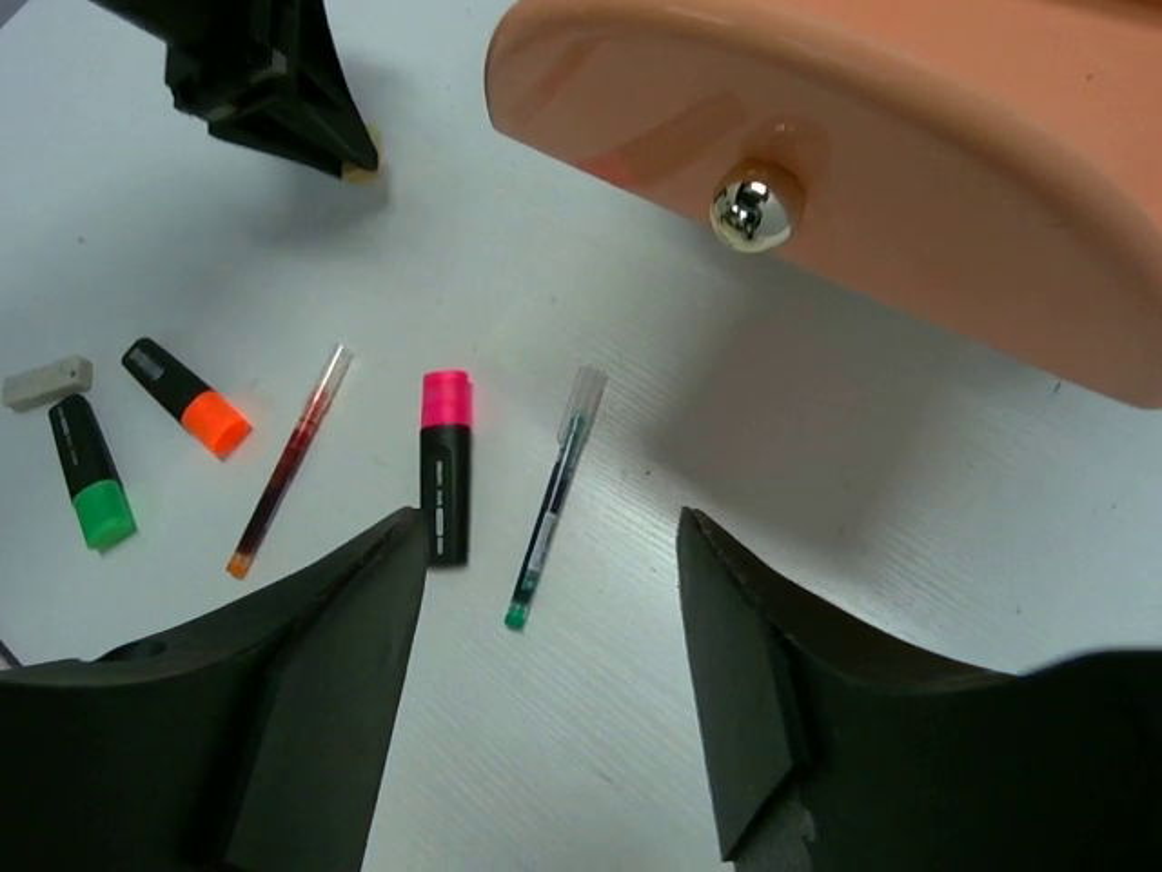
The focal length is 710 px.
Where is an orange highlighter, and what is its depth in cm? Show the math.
Location: (184, 395)
Edges: (168, 411), (200, 379)
Span in pixels = √((200 − 168)² + (411 − 379)²) = 45 px
Actual span ≈ 2.6 cm
Distance from the camera = focal length × actual span ÷ span in pixels = 710 × 2.6 ÷ 45 = 41.0 cm
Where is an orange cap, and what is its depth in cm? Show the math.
Location: (211, 418)
Edges: (192, 401), (237, 445)
Span in pixels = √((237 − 192)² + (445 − 401)²) = 63 px
Actual span ≈ 3.8 cm
Distance from the camera = focal length × actual span ÷ span in pixels = 710 × 3.8 ÷ 63 = 42.8 cm
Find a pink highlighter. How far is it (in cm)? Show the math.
Location: (445, 416)
Edges: (445, 371), (445, 565)
Span in pixels = 565 − 371 = 194 px
Actual span ≈ 10.5 cm
Distance from the camera = focal length × actual span ÷ span in pixels = 710 × 10.5 ÷ 194 = 38.4 cm
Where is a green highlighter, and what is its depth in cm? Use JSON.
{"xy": [86, 462], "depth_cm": 41.6}
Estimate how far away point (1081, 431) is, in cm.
33.3
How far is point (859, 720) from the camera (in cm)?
5.5
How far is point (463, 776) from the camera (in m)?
0.33
